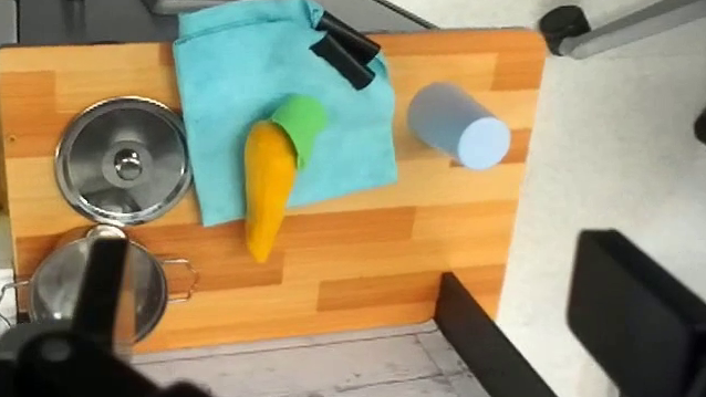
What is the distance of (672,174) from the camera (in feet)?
4.970

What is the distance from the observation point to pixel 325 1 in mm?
668

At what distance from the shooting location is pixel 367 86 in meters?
0.553

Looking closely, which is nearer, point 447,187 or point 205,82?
point 205,82

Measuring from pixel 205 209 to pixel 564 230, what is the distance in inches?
40.79

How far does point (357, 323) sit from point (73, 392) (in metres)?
0.581

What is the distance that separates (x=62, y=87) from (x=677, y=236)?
132.6 cm

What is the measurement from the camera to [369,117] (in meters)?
0.568

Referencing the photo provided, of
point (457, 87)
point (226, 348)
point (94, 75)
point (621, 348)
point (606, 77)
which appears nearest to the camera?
point (621, 348)

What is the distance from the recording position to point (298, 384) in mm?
609

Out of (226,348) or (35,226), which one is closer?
(35,226)

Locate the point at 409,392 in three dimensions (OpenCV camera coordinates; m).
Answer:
(0.039, 0.141, 0.612)

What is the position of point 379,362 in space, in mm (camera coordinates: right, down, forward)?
(18, 126, 643)

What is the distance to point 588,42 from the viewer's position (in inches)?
49.69

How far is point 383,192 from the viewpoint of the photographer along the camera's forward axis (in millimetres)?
627

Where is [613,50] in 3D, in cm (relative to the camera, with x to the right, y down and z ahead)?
(40.3, -23.5, 136.1)

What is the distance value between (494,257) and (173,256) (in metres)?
0.265

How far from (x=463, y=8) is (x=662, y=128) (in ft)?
1.463

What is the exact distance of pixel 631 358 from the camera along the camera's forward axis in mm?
144

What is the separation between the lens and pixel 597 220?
150.7 centimetres

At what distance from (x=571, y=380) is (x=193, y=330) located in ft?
3.927

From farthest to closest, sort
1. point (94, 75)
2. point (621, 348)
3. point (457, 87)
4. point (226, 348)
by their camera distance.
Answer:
point (226, 348) → point (457, 87) → point (94, 75) → point (621, 348)

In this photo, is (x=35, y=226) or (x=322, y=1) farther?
(x=322, y=1)
